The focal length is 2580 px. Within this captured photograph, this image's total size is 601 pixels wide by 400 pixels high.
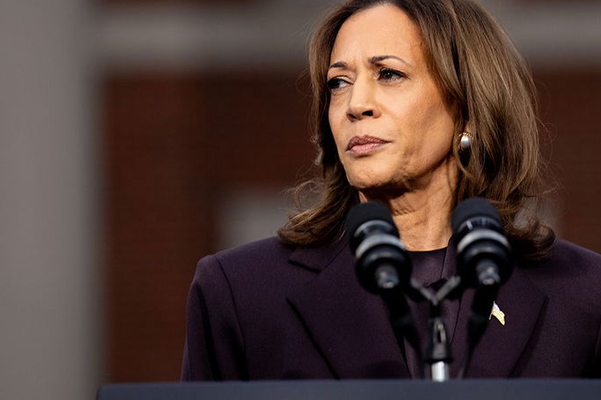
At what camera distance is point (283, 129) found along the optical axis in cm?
1785

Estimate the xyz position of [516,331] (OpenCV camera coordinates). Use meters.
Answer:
(0.40, 0.24, 4.77)

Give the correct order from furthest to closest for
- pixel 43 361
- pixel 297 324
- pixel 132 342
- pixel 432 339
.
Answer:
pixel 132 342 → pixel 43 361 → pixel 297 324 → pixel 432 339

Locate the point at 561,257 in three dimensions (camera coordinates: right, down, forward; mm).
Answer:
(521, 114, 5141)

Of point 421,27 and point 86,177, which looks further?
point 86,177

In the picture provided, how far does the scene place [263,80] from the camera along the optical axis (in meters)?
18.0

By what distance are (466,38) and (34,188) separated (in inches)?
336

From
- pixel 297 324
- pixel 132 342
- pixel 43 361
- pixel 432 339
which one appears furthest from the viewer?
pixel 132 342

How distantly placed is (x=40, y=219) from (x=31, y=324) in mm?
581

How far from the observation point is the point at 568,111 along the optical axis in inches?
698

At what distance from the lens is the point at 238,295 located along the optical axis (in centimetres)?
488

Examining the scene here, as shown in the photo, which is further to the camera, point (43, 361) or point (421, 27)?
point (43, 361)

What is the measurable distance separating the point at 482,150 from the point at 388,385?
1.81m

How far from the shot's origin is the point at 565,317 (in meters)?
4.91

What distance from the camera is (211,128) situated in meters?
17.9

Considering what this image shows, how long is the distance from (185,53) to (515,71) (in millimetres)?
12651

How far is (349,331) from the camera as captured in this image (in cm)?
470

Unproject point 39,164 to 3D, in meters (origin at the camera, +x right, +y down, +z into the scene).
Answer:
(-1.35, -0.19, 13.44)

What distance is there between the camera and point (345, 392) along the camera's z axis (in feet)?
11.2

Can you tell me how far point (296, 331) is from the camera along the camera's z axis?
188 inches

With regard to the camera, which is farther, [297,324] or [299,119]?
[299,119]

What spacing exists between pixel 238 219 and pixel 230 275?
12784 mm

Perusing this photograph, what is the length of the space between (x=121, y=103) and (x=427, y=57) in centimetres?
1300
